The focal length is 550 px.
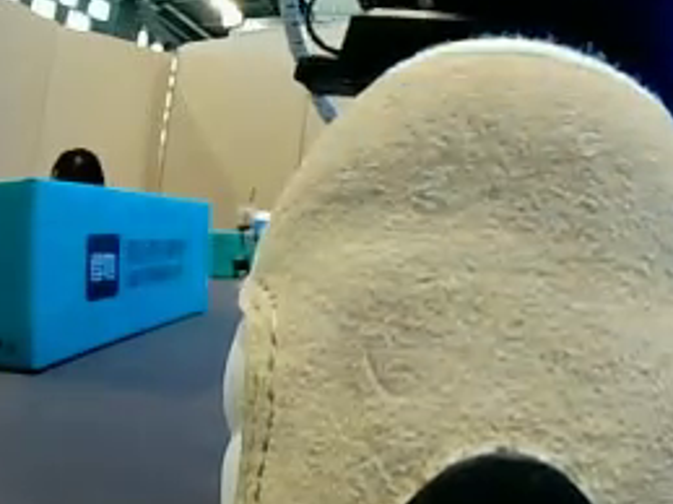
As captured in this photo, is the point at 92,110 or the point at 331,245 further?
the point at 92,110

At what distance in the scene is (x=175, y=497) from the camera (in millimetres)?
198

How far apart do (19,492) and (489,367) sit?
21.8cm

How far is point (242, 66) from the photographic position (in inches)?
103.81

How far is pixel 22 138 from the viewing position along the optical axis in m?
2.151

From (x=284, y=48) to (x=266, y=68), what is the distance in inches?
5.16

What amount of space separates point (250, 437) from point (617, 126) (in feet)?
0.170

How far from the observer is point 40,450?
0.230m

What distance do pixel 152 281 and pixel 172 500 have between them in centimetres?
39.7

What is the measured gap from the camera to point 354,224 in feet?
0.194

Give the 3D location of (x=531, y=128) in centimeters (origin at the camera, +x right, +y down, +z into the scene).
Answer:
(1.9, -1.3, 5.3)

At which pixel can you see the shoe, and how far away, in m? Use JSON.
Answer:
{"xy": [479, 307], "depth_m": 0.052}

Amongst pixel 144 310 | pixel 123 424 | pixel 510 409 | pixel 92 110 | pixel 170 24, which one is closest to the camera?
pixel 510 409

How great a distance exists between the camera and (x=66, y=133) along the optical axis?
2349 millimetres

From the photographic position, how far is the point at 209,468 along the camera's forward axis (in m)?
0.228

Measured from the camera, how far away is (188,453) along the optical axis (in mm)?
244

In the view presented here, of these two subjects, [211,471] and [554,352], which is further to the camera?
[211,471]

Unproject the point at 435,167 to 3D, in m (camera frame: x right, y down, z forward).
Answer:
(0.010, -0.009, 0.056)
